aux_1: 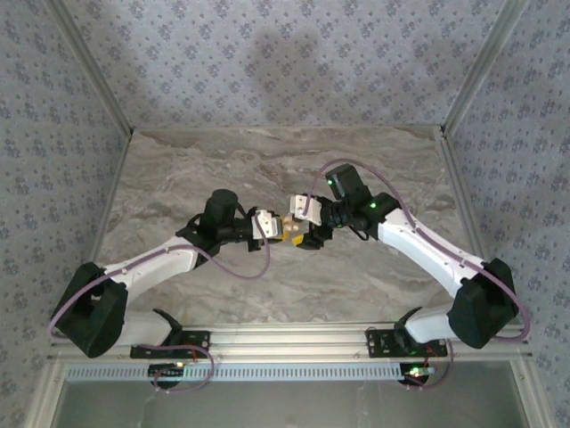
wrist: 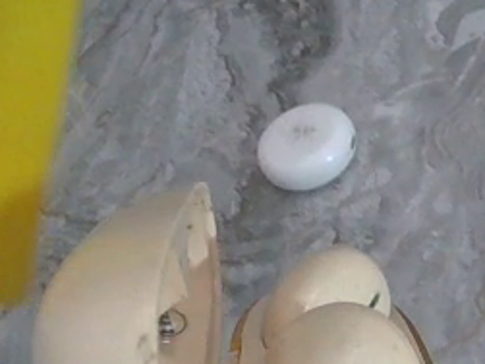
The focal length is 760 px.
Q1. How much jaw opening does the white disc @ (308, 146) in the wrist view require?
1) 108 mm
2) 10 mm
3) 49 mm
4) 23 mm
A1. 3

